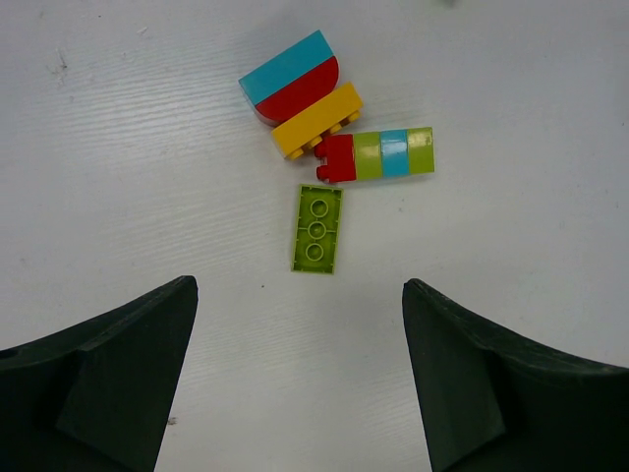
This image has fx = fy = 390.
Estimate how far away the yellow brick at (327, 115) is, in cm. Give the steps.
Real size ≈ 6.3 cm
Edge pixels: (279, 147), (358, 96)
Size in pixels = √((358 - 279)² + (147 - 96)²) = 94 px
Distance from the camera = focal length · real size / size in pixels = 390 · 6.3 / 94 = 26.1 cm
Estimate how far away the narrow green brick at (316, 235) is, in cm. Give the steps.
Real size ≈ 6.3 cm
Edge pixels: (313, 271), (321, 186)
Size in pixels = √((321 - 313)² + (271 - 186)²) = 85 px
Distance from the camera = focal length · real size / size in pixels = 390 · 6.3 / 85 = 28.9 cm
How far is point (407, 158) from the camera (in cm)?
26.6
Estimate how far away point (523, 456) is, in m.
0.068
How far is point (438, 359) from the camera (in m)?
0.106
